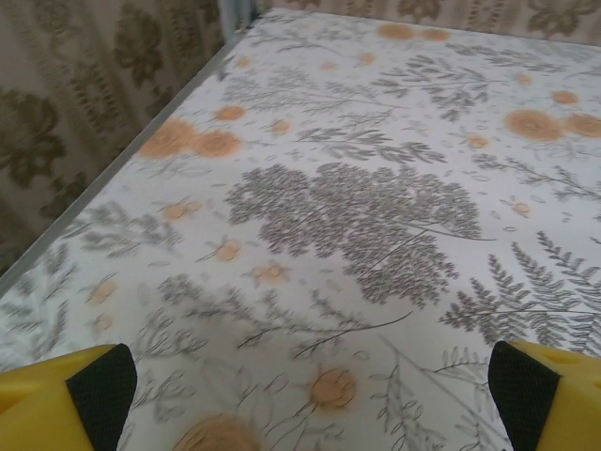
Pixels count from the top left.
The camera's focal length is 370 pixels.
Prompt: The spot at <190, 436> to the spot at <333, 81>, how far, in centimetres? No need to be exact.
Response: 29 cm.

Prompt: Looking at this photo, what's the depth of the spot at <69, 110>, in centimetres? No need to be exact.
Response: 29 cm.

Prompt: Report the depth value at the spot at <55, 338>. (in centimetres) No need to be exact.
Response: 18 cm.

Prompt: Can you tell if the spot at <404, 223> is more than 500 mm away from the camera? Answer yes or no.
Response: No.

